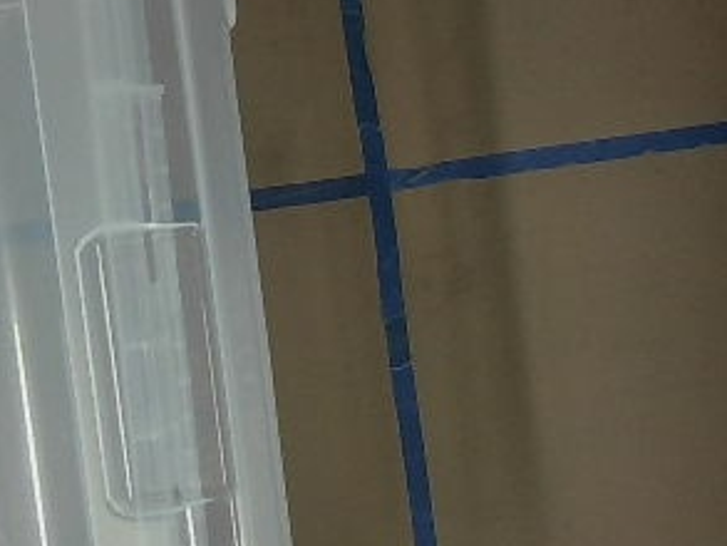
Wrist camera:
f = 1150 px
1. How far apart, point to point, are the surface at x=601, y=197 and the surface at x=276, y=112?
The distance is about 6 inches.
2. Give me the depth of the surface at x=398, y=70.
About 20 inches from the camera.
3. How far is the surface at x=276, y=112 from me, looking through this camera?
Maybe 20 inches.
4. depth of the surface at x=361, y=155
I'd estimate 20 inches.
5. Measure the straight-line distance from the surface at x=470, y=152 to the surface at x=693, y=492.
Straight line: 7 inches.
